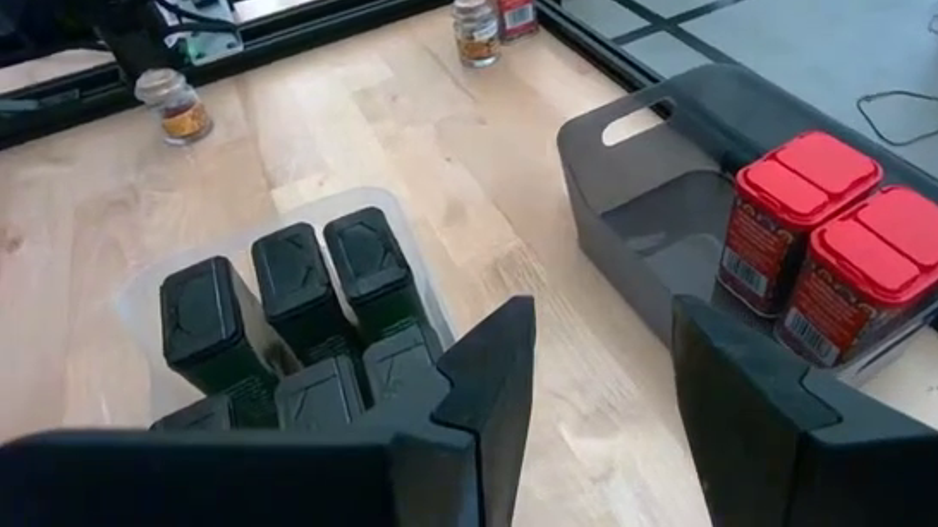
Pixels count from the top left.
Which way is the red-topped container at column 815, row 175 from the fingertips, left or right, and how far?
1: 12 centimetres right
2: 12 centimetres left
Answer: 1
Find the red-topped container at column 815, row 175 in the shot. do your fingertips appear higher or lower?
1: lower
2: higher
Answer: 1
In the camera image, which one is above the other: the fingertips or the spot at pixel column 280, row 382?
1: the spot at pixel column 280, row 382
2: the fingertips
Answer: 2
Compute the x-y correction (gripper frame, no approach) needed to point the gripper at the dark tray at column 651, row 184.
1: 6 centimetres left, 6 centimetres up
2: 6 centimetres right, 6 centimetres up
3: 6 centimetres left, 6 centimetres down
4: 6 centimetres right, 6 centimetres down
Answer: 4
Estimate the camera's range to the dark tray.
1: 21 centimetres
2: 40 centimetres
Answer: 2
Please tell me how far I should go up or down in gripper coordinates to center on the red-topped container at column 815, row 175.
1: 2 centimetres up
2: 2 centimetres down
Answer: 2
